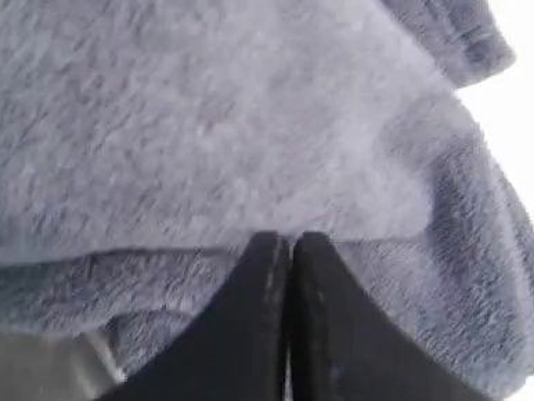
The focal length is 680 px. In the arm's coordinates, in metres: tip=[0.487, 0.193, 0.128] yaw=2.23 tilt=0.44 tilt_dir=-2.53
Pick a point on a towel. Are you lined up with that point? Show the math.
Towel: at (158, 58)
Where the gripper would land: (268, 247)
Offset right in the picture ≈ -0.028 m
Offset up in the picture ≈ 0.049 m
Picture right, in the arm's axes = (cos(yaw), sin(yaw)) = (cos(2.23), sin(2.23)) = (-0.612, 0.790)
Picture up, in the arm's axes = (-sin(yaw), cos(yaw)) = (-0.790, -0.612)
Move = offset right · picture right + offset up · picture up = -0.028 · (-0.612, 0.790) + 0.049 · (-0.790, -0.612) = (-0.022, -0.052) m
Goal = tip + move = (0.487, 0.193) + (-0.022, -0.052) = (0.465, 0.141) m
Distance to move = √((-0.022)² + (-0.052)²) = 0.056 m
Lined up (within 0.02 m)? 0.056 ≥ 0.02, so no
